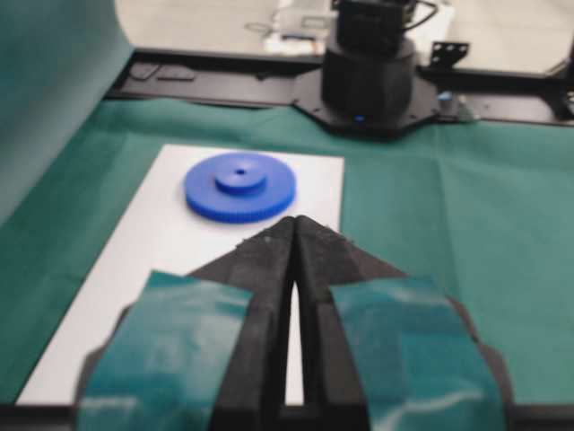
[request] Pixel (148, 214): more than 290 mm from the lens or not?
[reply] yes
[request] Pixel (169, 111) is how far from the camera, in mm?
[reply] Around 719 mm.
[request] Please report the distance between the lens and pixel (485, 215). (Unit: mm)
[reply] Looks like 564 mm.
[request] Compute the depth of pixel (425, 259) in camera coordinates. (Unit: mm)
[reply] About 507 mm.
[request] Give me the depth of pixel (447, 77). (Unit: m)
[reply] 0.841 m from the camera.
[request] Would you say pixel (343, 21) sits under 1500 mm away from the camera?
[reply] yes
